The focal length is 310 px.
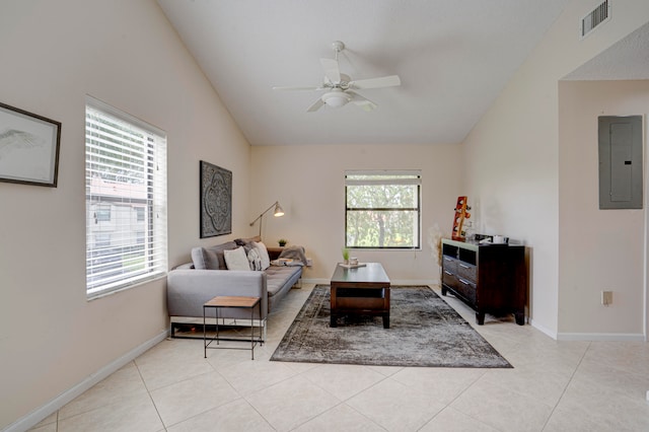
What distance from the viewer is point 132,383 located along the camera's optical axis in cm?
223

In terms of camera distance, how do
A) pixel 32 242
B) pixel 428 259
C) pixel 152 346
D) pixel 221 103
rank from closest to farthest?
pixel 32 242, pixel 152 346, pixel 221 103, pixel 428 259

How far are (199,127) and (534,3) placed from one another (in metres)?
3.66

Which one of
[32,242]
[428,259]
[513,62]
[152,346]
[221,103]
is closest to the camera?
[32,242]

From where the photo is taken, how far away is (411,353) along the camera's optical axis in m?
2.71

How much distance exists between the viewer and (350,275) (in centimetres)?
365

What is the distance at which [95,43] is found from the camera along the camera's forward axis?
2.26 m

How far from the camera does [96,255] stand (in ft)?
7.72

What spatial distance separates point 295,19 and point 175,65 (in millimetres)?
1326

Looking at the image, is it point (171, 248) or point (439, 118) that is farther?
point (439, 118)

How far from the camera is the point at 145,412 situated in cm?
190

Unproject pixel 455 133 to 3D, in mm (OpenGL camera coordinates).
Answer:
(2148, 1352, -5098)

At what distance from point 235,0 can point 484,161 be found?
3806mm

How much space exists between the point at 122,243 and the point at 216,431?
170cm

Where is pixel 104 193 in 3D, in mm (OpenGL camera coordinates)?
(-1722, 179, -2443)

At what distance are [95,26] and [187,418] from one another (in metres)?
2.73

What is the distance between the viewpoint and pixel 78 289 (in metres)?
2.12

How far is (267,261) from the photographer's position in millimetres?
4668

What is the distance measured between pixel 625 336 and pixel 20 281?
481cm

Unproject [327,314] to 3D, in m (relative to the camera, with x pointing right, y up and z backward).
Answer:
(0.03, -1.20, -3.77)

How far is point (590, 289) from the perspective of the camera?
9.86ft

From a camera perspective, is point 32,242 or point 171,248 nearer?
point 32,242
